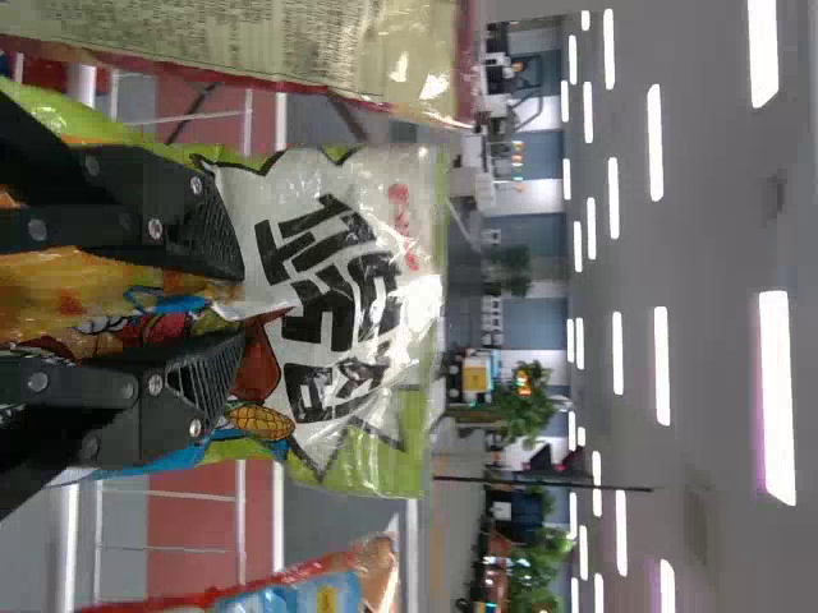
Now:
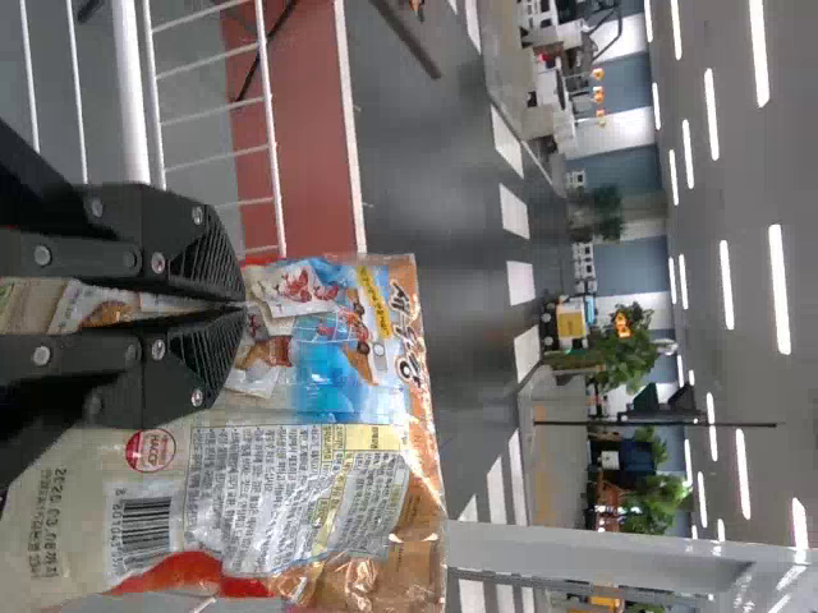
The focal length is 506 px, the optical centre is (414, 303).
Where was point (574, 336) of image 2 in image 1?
[478, 390]
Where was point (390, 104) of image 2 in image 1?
hidden
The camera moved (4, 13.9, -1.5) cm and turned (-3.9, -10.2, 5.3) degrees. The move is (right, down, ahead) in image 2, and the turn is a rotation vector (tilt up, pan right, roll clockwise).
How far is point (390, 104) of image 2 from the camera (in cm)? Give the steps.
Match in image 1: hidden, so can't triangulate
Depth ≈ 314.4 cm
